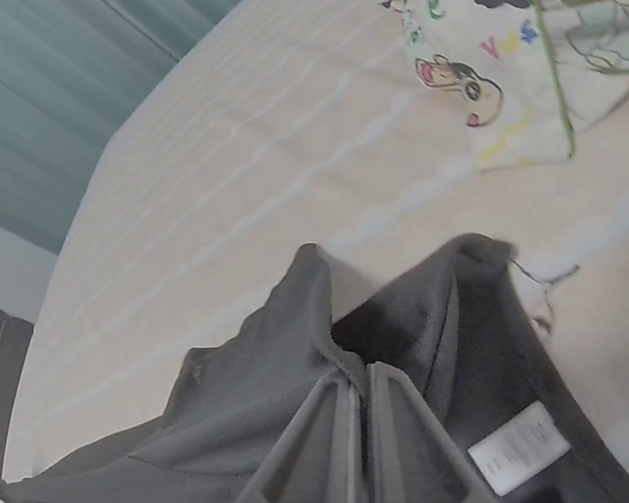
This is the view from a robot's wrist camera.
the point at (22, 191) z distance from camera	1.74m
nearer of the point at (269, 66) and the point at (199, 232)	The point at (199, 232)
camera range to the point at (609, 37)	0.11m
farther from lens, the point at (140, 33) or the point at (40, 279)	The point at (40, 279)
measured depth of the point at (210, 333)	0.27m
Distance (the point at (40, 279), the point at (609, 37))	2.65m
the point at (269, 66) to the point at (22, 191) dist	2.07m
